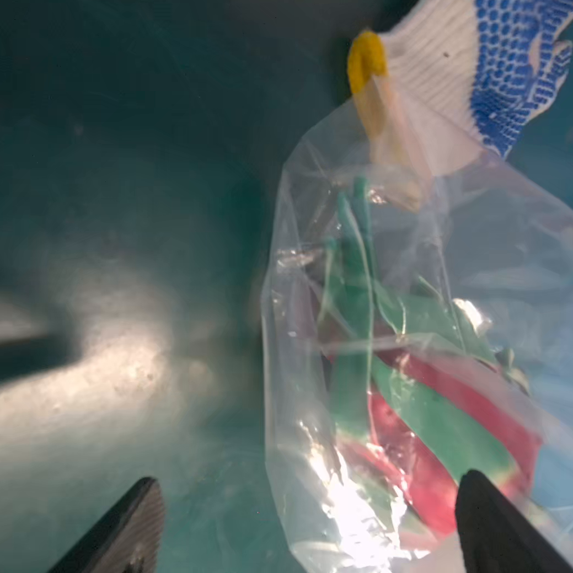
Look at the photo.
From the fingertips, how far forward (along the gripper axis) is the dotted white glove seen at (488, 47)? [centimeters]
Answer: 10 centimeters
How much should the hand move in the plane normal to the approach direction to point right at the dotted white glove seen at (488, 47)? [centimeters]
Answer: 7 centimeters to the right, 9 centimeters up
